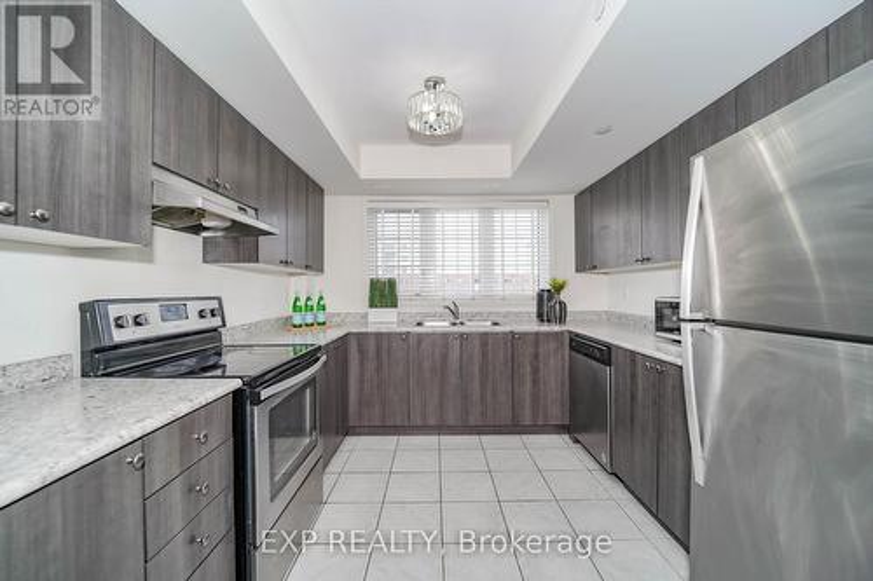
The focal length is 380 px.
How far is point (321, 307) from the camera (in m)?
3.453
